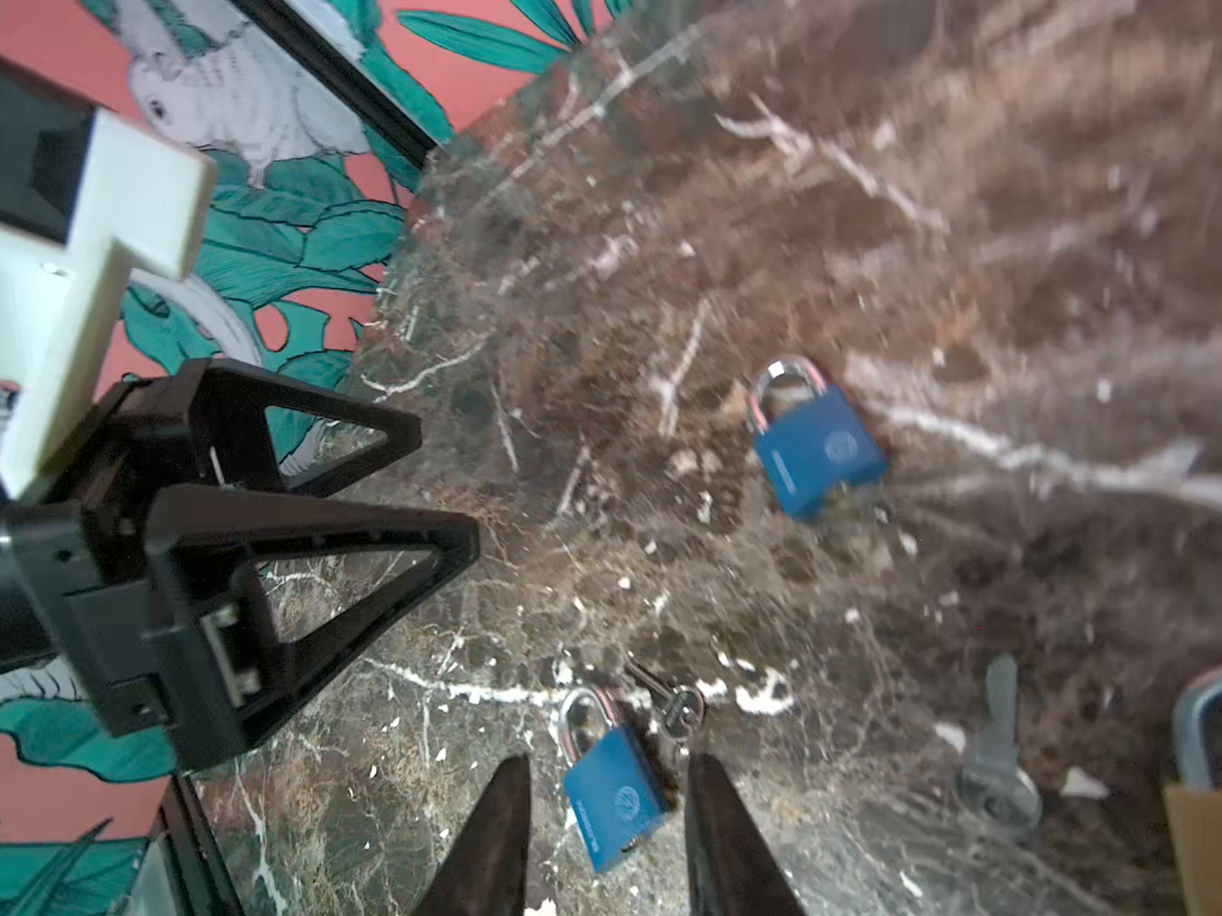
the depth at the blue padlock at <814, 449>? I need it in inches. 7.6 in
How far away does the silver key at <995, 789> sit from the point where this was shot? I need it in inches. 5.6 in
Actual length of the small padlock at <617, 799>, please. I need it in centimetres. 6.6 cm
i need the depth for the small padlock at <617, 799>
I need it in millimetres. 198 mm
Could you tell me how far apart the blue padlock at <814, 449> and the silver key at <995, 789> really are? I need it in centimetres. 10.7 cm
